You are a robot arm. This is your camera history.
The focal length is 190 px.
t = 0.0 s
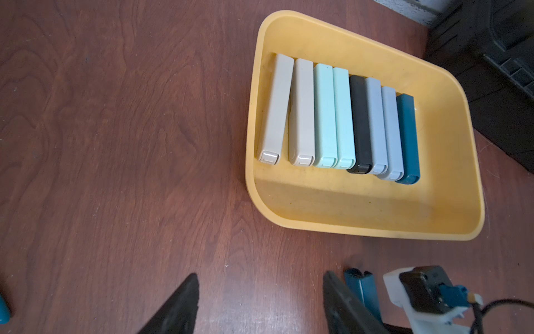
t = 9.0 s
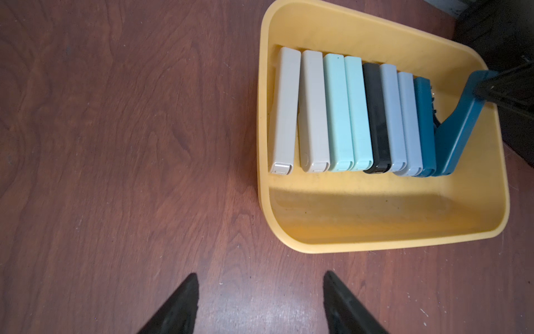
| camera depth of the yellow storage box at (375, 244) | 18.9cm |
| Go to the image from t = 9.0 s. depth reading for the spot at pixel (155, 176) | 20.7cm |
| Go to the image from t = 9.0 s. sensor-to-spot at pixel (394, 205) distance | 28.4cm |
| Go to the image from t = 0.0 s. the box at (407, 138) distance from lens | 29.1cm |
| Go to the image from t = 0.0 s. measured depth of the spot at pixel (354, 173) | 27.7cm |
